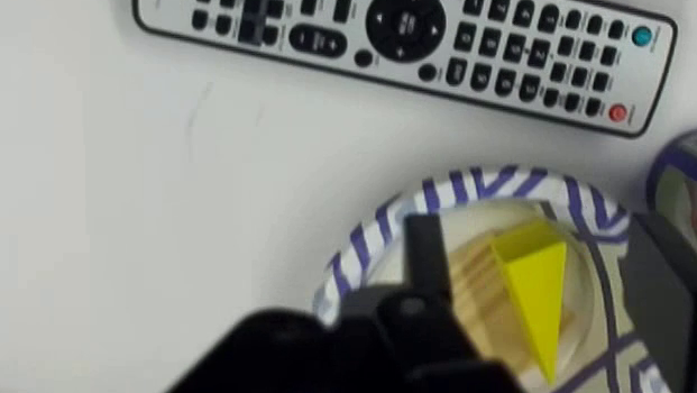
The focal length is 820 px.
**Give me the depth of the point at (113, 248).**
35.6 centimetres

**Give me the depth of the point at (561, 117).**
33.6 centimetres

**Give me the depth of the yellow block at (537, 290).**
34.0 centimetres

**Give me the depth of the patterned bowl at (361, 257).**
33.7 centimetres

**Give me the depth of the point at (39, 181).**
34.6 centimetres

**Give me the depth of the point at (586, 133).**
35.1 centimetres

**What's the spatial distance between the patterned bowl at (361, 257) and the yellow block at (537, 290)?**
7.4 centimetres

